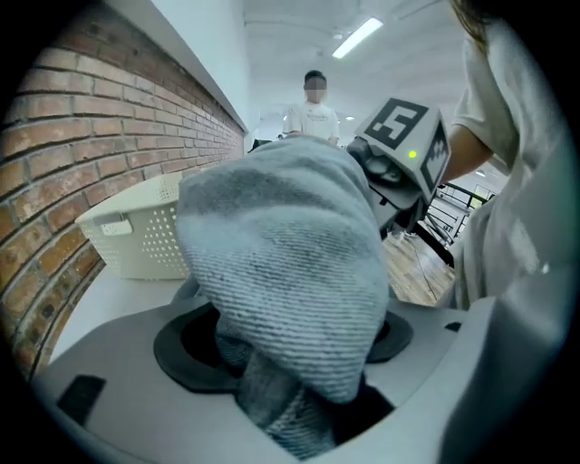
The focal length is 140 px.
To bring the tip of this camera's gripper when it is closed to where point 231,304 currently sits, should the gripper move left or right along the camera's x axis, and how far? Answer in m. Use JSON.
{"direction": "left", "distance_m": 0.035}

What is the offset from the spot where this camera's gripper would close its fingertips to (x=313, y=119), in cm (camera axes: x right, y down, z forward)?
(19.1, -94.4, 81.6)

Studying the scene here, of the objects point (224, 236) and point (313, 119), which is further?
point (313, 119)

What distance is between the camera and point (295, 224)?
0.240ft

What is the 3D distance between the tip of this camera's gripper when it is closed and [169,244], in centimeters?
17.8

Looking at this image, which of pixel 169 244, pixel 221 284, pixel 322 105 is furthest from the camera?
pixel 322 105

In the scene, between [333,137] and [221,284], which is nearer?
[221,284]

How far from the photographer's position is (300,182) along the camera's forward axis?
0.279ft

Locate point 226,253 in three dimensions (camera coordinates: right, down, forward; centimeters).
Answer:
(-3.4, 1.3, 6.9)

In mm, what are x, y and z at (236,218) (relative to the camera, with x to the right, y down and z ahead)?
(-34, -6, 84)

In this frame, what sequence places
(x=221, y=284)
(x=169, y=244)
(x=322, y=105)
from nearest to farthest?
(x=221, y=284)
(x=169, y=244)
(x=322, y=105)

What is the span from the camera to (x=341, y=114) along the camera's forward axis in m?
2.785

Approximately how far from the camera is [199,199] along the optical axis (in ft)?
0.291

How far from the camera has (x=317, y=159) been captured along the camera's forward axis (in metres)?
0.097

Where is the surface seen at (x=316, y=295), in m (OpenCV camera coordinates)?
(0.013, 0.032, 0.060)

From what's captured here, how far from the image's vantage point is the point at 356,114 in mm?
2747

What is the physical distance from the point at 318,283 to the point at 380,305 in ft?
0.132

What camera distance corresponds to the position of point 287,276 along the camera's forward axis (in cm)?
6.4

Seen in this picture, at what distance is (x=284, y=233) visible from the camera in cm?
7.2

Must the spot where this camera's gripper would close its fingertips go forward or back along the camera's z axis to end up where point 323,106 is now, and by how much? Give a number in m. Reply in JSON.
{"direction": "forward", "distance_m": 0.814}

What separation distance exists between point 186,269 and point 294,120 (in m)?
1.204

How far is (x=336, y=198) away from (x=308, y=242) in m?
0.038

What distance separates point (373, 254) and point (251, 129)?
11.247 feet

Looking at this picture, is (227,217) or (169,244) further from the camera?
(169,244)

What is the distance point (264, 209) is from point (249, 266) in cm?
3.6

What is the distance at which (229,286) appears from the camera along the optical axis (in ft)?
0.197

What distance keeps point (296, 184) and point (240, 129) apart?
292.1 cm
